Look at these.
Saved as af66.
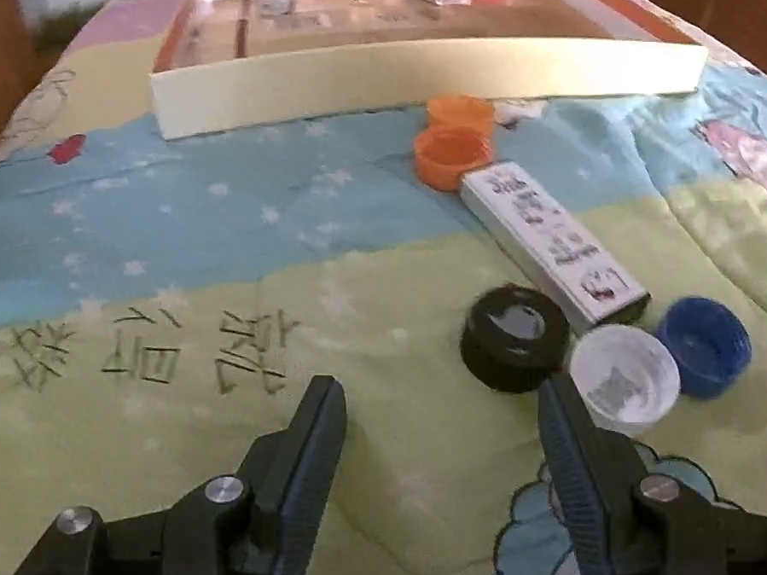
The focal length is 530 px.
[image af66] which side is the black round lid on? right
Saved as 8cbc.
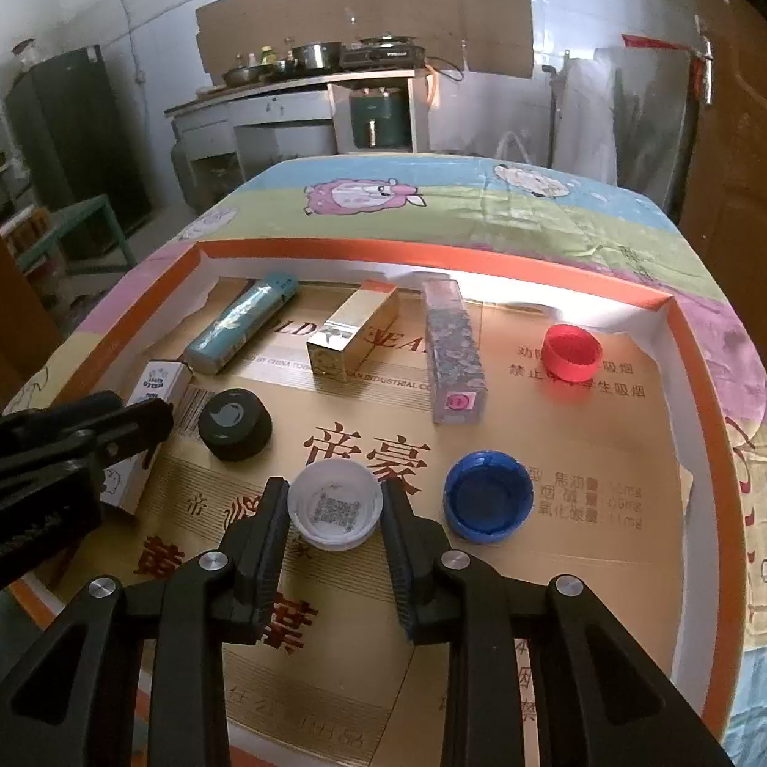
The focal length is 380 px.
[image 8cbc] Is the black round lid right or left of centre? left
